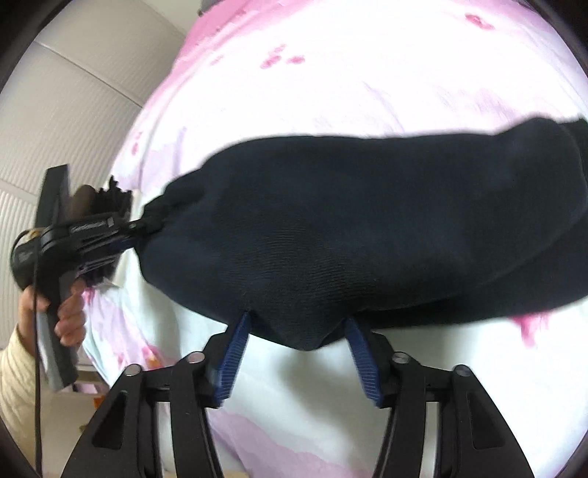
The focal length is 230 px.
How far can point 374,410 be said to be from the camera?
0.459 feet

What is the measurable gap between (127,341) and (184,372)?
45.9 cm

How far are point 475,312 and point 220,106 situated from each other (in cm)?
40.7

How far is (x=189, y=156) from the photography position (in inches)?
12.20

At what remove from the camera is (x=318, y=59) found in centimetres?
21.4

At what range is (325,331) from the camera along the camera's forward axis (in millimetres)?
122

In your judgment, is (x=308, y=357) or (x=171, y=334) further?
(x=171, y=334)

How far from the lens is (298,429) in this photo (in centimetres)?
16.2

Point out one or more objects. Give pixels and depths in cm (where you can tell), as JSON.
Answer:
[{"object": "pants", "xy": [349, 235]}, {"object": "sheet", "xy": [368, 73], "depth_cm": 18.6}]

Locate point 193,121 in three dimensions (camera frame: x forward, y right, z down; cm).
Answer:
(33.4, -19.1, -24.0)

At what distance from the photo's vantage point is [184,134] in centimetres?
33.9

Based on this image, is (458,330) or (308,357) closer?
(458,330)

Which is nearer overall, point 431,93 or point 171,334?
point 431,93

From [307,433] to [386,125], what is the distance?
0.952 ft

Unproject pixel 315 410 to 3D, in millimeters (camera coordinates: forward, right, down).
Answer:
(160, 16, 134)

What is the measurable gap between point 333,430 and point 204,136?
40.1 cm

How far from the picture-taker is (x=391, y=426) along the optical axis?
0.046 m

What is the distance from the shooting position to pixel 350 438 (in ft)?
0.460
